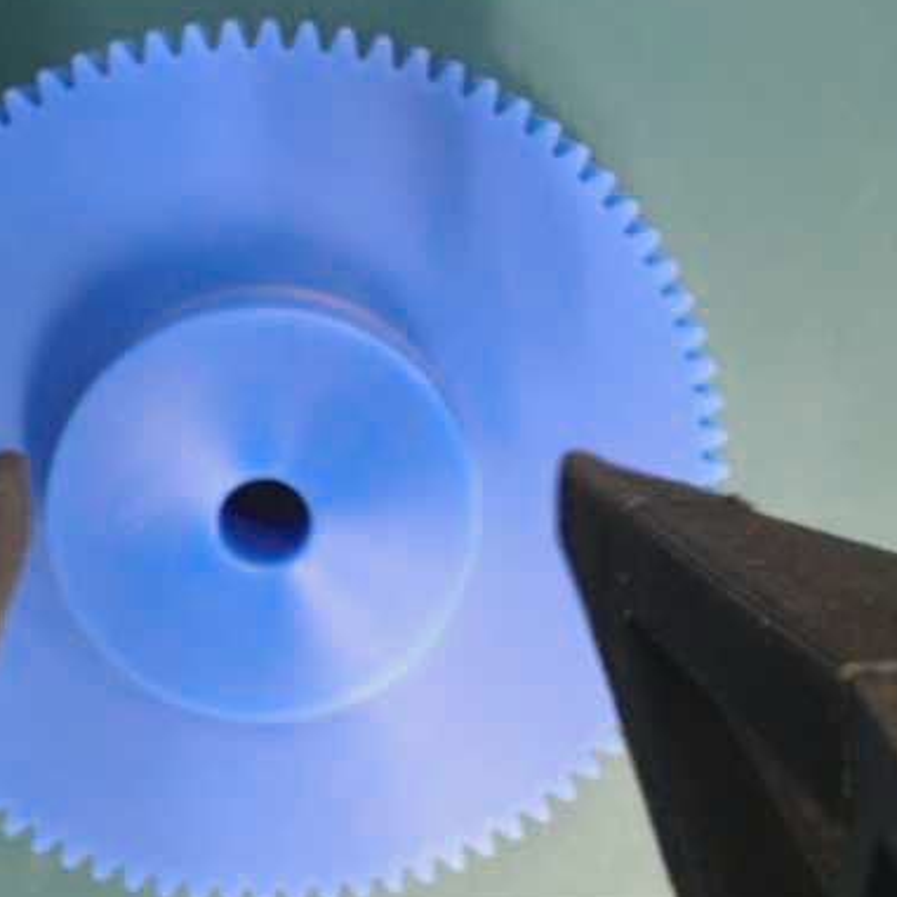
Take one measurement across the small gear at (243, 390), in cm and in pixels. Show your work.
Actual span: about 12.2 cm
Edge pixels: (69, 69), (492, 847)
Span in pixels = sqrt((492 - 69)^2 + (847 - 69)^2) = 886 px
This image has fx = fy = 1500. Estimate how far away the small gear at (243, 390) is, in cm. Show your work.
Depth = focal length * actual span / span in pixels = 1500 * 12.2 / 886 = 20.7 cm
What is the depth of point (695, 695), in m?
0.138
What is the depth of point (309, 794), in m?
0.210
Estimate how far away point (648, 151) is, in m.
0.209
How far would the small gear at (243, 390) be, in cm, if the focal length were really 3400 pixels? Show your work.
Depth = focal length * actual span / span in pixels = 3400 * 12.2 / 886 = 46.8 cm
